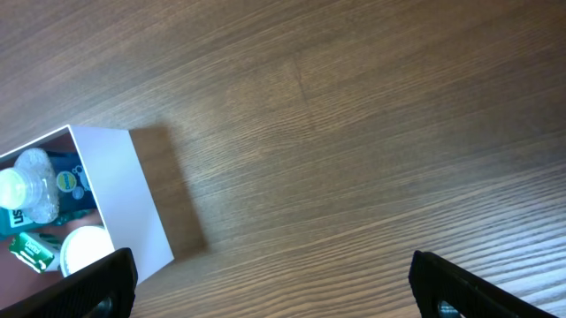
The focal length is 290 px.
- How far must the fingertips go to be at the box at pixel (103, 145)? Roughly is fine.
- 13in
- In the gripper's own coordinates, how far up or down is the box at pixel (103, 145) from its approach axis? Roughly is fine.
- down: 2in
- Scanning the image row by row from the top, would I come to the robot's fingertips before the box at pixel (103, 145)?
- no
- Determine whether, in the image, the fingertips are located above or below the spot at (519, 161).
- below
